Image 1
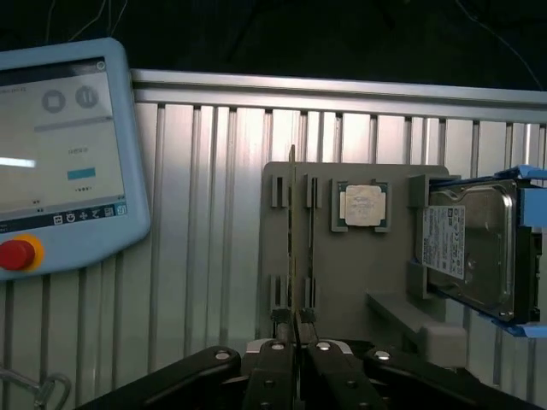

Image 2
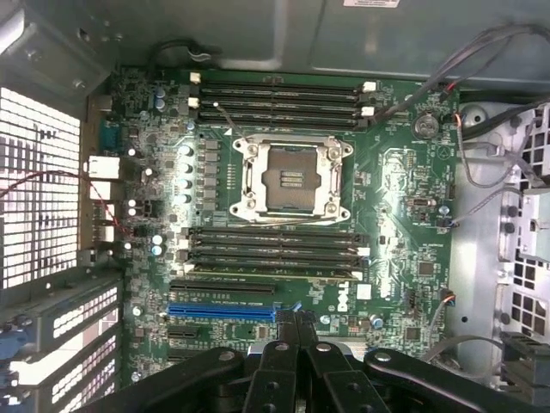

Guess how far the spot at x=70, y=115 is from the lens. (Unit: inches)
It's 9.5 in away.
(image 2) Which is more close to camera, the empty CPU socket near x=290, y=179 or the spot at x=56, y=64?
Looks like the spot at x=56, y=64.
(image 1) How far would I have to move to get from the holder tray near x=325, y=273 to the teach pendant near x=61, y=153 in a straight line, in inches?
Around 12.0 in.
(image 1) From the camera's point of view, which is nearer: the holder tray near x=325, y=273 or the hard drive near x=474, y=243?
The hard drive, by the look of it.
